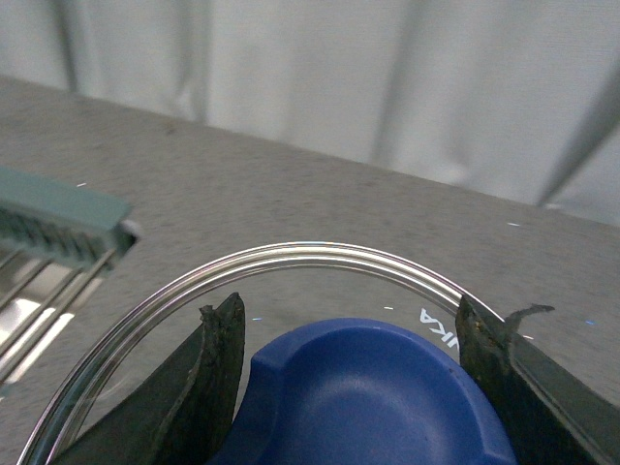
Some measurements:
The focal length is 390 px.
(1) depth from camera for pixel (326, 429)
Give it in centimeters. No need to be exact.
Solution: I'd say 8 cm.
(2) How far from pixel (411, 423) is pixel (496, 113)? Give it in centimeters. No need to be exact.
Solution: About 37 cm apart.
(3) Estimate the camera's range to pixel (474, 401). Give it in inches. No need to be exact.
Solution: Estimated at 3 in.
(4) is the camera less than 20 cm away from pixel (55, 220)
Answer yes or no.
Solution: no
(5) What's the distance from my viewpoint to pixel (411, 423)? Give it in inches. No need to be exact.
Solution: The camera is 3 in from pixel (411, 423).
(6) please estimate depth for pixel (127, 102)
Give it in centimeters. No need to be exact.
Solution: Approximately 48 cm.
